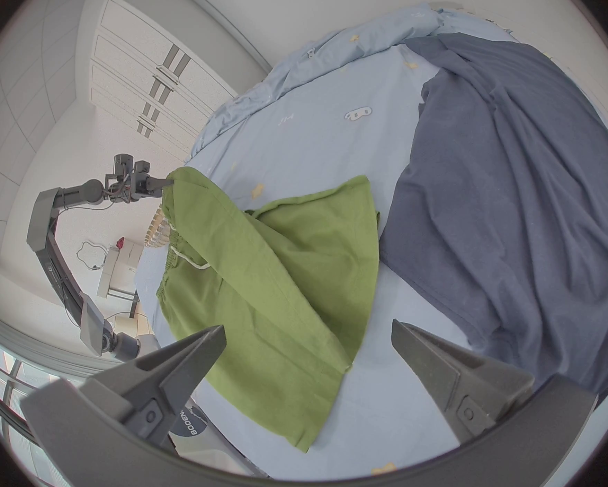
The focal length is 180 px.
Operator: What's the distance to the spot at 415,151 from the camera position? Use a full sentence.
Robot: From where the picture was taken, the spot at 415,151 is about 163mm away.
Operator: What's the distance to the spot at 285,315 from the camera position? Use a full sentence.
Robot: From where the picture was taken, the spot at 285,315 is about 165mm away.
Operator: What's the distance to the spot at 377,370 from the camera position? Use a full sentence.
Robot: From where the picture was taken, the spot at 377,370 is about 130mm away.
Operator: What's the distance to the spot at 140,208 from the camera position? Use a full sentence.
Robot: From where the picture was taken, the spot at 140,208 is about 2445mm away.
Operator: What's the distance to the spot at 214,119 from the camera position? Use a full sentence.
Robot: From where the picture was taken, the spot at 214,119 is about 813mm away.
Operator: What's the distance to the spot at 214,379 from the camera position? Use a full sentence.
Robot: From where the picture was taken, the spot at 214,379 is about 191mm away.
